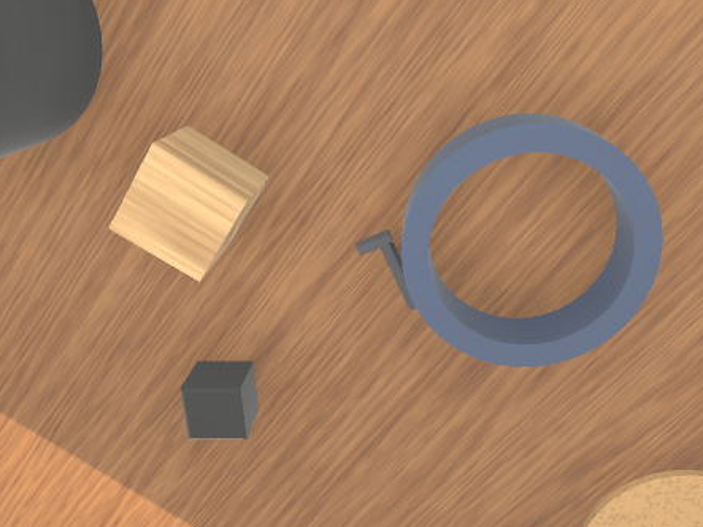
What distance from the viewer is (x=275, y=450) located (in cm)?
31.1

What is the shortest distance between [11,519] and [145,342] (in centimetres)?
13.2

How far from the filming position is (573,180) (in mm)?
251

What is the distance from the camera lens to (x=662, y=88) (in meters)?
0.235

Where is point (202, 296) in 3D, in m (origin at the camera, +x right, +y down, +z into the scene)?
(-0.064, 0.014, 0.285)

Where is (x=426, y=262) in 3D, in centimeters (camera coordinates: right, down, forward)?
(2.8, 0.0, 24.4)

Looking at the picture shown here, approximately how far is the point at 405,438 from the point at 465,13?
0.608 feet

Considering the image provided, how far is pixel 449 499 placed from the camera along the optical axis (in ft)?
1.023

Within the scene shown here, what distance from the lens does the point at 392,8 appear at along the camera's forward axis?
23.6cm

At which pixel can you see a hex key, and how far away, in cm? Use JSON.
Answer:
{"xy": [391, 259], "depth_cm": 26.5}

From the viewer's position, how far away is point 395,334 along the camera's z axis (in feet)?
0.927

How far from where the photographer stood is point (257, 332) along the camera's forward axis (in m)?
0.289

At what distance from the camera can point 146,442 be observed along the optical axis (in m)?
0.316

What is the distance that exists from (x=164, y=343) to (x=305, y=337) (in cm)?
6.3

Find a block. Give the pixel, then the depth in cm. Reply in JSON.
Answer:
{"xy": [188, 200], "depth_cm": 23.1}
